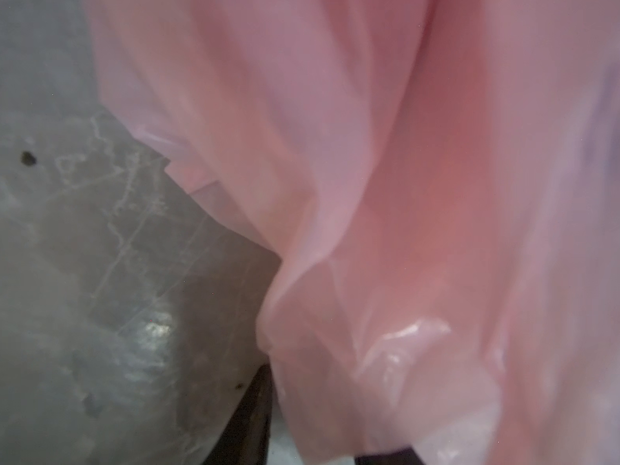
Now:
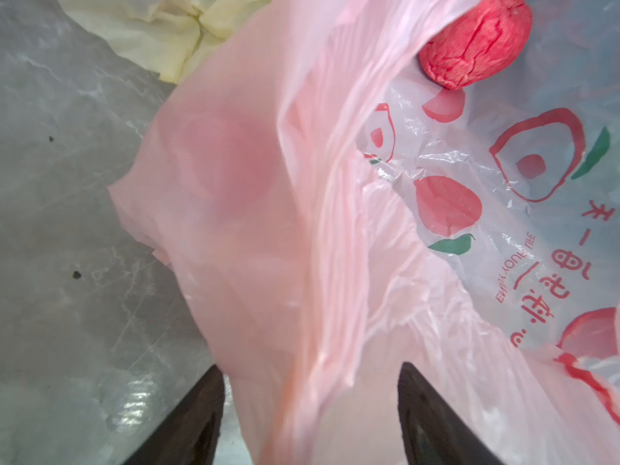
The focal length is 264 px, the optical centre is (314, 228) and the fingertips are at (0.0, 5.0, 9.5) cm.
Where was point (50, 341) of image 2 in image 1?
out of view
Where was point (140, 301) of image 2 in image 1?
[139, 223]
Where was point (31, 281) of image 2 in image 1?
out of view
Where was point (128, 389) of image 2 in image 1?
[118, 360]
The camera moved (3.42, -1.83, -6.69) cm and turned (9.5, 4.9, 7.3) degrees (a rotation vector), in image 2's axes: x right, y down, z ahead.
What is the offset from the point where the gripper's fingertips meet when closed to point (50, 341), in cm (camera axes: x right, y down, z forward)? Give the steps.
In image 1: out of view, so can't triangulate
Estimated depth ~ 13.0 cm
Right of the camera ~ -13.1 cm
Down from the camera ~ 5.3 cm
Offset = (right, down, depth) - fingertips = (-13.1, 5.3, 13.0) - (0.0, 5.0, 9.5) = (-13.1, 0.3, 3.5) cm
Between the fingers? no
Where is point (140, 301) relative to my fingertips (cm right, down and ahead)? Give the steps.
In image 1: (139, 223)
Lens distortion: small
Without the rotation = (139, 223) rotated by (-9.5, -4.9, -7.3) degrees = (105, 294)
Parallax in x = 105 - 140 = -35 px
Pixels from centre = 105 - 314 = -209 px
Depth = (focal length * move right - pixels from centre * move ahead) / parallax = (264 * 3.42 - (-209) * (-6.69)) / (-35) = (902.88 - 1398.21) / (-35) = -495.33 / (-35) = 14.2 cm
Right of the camera ~ -9.4 cm
Down from the camera ~ 3.7 cm
Offset = (right, down, depth) - fingertips = (-9.4, 3.7, 14.2) - (0.0, 5.0, 9.5) = (-9.4, -1.3, 4.7) cm
Between the fingers? no
